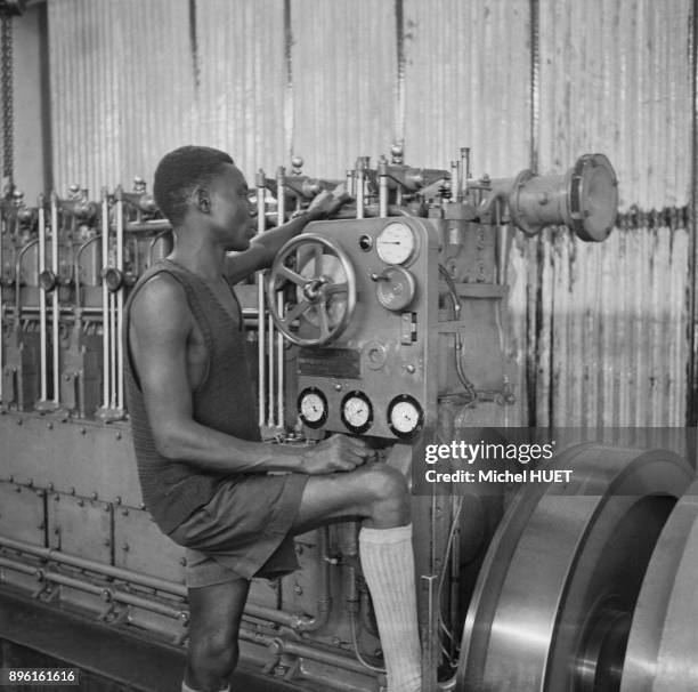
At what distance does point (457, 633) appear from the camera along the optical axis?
7.96 ft

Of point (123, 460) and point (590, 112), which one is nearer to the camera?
point (123, 460)

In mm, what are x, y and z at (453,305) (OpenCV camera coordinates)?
(284, -110, 2359)

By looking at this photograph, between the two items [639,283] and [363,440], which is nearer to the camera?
[363,440]

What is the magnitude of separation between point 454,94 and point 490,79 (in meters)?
0.20

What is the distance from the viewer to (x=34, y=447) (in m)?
3.39

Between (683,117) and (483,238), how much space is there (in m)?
1.48

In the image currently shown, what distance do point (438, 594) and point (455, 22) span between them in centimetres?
279

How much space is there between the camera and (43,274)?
3.31 m

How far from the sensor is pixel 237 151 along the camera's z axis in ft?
15.9

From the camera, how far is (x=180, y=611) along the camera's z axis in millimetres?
2945

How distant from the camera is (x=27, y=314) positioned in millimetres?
3570

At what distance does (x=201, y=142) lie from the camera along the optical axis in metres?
4.97

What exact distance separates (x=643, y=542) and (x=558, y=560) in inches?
14.8

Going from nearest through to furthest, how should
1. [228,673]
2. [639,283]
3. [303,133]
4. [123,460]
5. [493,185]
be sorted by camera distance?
[228,673]
[493,185]
[123,460]
[639,283]
[303,133]

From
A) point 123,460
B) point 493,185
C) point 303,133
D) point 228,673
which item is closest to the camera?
point 228,673

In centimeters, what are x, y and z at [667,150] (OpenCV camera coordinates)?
(129, -79, 352)

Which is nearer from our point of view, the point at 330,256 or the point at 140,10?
the point at 330,256

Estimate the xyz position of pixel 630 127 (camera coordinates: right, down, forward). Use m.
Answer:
(1.17, -0.91, 3.60)

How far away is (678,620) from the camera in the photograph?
1.73 m

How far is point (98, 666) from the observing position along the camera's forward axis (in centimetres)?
285

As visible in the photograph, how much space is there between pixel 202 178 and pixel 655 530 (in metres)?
1.51

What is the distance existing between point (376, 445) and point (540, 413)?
1.64m
